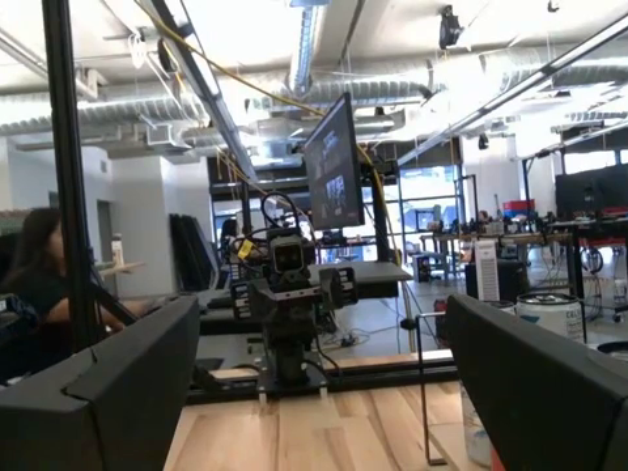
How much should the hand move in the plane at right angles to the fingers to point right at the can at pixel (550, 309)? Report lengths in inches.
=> right: 9.9 inches; down: 6.2 inches
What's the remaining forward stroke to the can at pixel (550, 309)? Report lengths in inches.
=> about 10.7 inches
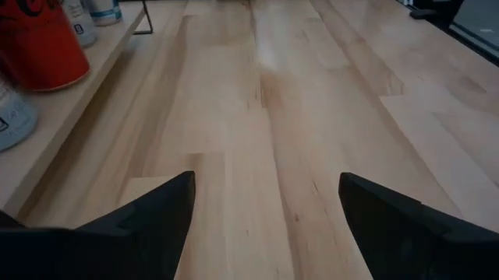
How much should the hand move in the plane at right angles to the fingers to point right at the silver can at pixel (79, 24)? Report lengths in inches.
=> left: 8.7 inches; up: 3.4 inches
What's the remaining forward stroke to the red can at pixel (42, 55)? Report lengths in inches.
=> about 5.4 inches
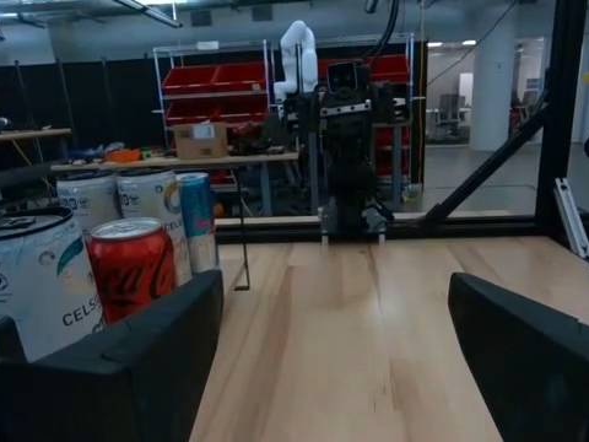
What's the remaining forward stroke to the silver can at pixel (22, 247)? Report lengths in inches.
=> about 3.6 inches
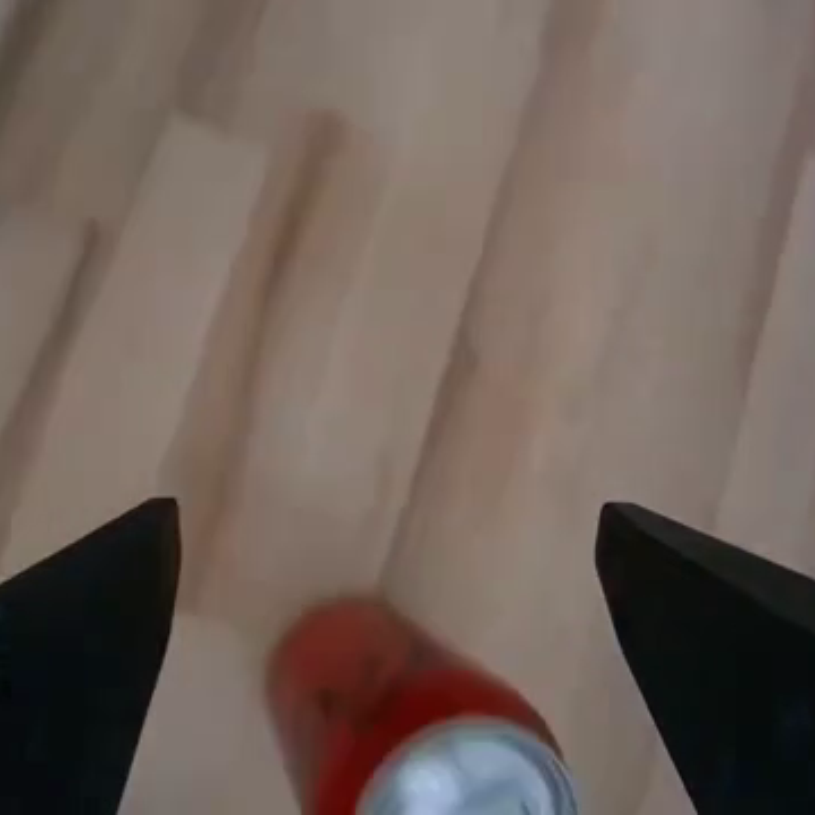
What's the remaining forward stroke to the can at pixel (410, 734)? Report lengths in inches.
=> about 1.3 inches
